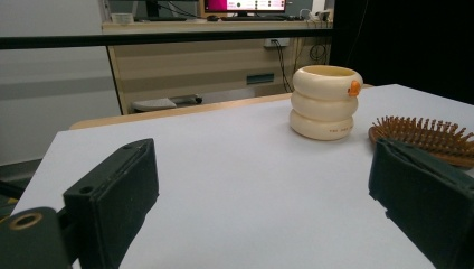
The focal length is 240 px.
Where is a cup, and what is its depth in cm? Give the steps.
Location: (325, 109)
Edge pixels: (290, 98), (357, 107)
Span in pixels = sqrt((357 - 290)^2 + (107 - 98)^2) = 68 px
True span ≈ 9.9 cm
Distance from the camera = focal length * true span / span in pixels = 240 * 9.9 / 68 = 34.9 cm
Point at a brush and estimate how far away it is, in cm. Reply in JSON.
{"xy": [428, 137], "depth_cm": 34.6}
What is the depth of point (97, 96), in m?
1.313
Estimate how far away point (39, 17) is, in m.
1.106
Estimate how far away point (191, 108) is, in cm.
56.3
